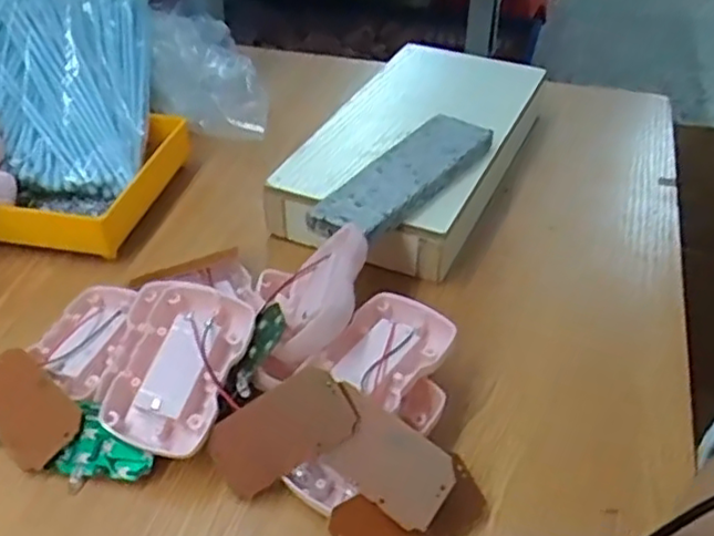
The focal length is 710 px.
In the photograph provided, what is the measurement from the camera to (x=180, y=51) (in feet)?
2.05

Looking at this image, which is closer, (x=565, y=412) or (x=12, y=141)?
(x=565, y=412)

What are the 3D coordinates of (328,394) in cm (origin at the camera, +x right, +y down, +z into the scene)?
(-1.4, 6.0, 33.9)

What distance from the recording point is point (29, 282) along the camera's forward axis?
1.564ft

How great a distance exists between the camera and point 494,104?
65.4cm

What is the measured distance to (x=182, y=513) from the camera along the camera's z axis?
1.131ft

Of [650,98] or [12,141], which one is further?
[650,98]

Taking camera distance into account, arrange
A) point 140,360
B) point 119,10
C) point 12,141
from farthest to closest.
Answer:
point 119,10 → point 12,141 → point 140,360

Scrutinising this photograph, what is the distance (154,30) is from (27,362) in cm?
33.9

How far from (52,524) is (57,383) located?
0.08 meters

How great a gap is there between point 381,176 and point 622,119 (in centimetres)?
27.9

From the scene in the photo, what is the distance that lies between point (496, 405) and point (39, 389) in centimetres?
24.9

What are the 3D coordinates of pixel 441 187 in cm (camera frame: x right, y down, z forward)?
(5.7, -5.5, 48.6)

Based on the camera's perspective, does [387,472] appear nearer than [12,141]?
Yes

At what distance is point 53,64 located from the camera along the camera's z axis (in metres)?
0.54

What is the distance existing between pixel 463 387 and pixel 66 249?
28.5 centimetres

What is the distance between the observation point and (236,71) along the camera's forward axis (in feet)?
2.04

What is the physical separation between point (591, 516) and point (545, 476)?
0.03m

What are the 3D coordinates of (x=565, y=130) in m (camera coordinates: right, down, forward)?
(0.186, -0.123, 0.640)

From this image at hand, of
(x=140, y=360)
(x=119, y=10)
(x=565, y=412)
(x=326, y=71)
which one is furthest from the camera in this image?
(x=326, y=71)

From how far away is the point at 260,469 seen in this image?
347 mm

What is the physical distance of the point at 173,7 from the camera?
0.64 m

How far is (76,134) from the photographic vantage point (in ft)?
1.72
